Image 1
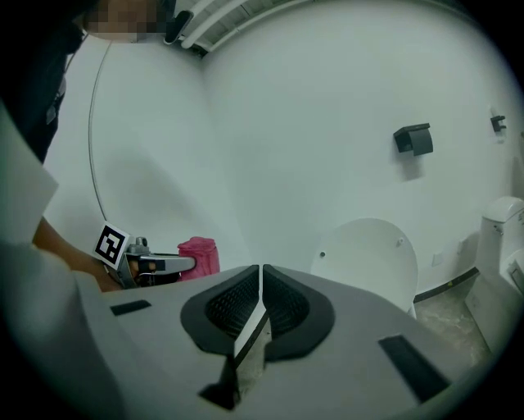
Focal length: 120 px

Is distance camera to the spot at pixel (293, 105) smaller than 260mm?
No
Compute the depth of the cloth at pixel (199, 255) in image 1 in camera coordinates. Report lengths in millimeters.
222
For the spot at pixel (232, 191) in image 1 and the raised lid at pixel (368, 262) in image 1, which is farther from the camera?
spot at pixel (232, 191) in image 1
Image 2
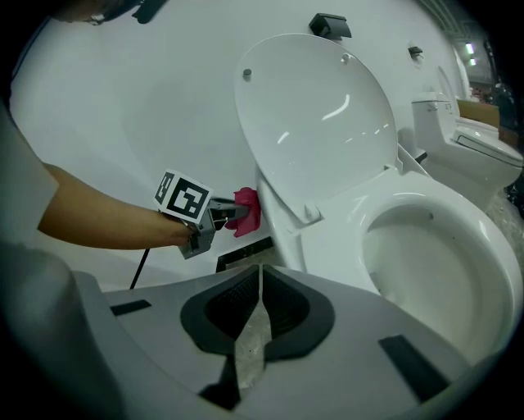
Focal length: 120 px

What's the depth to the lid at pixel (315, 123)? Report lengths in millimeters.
203
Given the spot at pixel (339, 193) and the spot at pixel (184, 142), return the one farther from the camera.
spot at pixel (184, 142)
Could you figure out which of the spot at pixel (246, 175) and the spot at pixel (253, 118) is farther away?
spot at pixel (246, 175)
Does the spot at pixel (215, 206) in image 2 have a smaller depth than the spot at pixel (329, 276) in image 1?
Yes
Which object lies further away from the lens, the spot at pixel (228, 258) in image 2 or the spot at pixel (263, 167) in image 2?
spot at pixel (228, 258) in image 2
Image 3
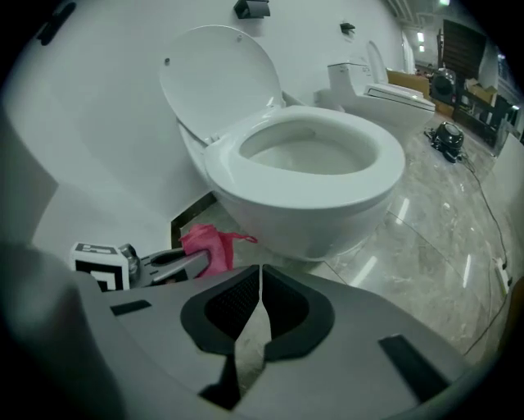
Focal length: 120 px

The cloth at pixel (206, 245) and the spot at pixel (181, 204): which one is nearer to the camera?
cloth at pixel (206, 245)
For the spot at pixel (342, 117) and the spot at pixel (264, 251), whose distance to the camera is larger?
spot at pixel (264, 251)
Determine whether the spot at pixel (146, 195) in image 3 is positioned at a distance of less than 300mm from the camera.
No
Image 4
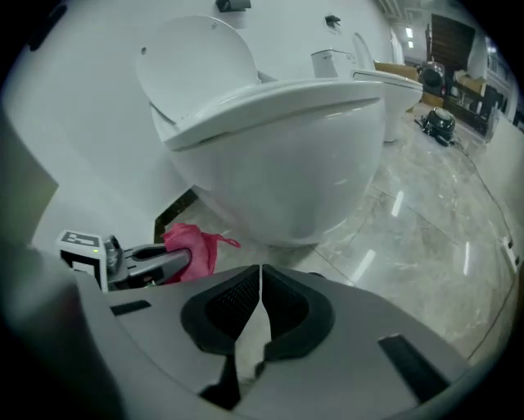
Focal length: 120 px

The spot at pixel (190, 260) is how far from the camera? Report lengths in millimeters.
186
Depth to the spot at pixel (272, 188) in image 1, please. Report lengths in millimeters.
714
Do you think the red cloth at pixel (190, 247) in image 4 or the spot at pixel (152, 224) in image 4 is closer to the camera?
red cloth at pixel (190, 247) in image 4
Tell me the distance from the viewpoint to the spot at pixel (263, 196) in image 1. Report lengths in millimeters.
750
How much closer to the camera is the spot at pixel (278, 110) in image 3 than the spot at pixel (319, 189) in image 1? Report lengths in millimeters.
248
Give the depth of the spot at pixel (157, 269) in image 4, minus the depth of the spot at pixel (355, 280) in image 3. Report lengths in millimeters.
-221
